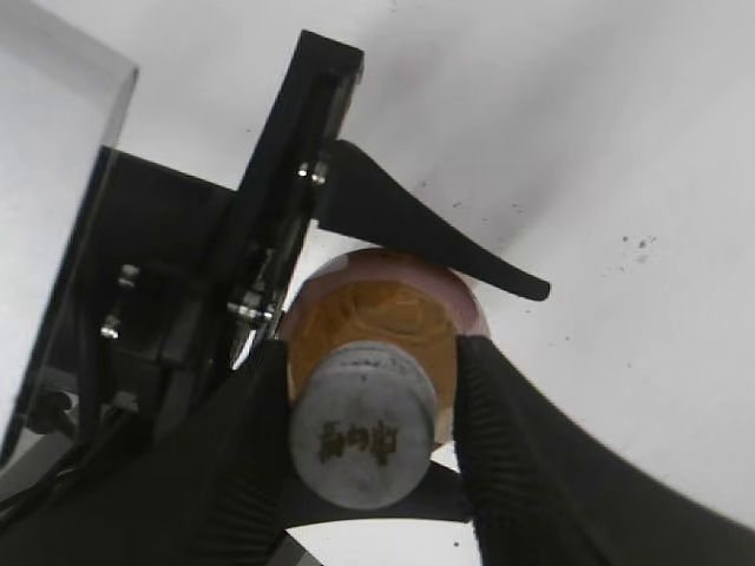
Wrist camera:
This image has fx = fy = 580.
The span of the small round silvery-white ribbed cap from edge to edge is 1.1in.
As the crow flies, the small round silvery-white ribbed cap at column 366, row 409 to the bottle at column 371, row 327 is 1.5in.
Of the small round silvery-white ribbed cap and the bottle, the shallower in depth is the small round silvery-white ribbed cap.
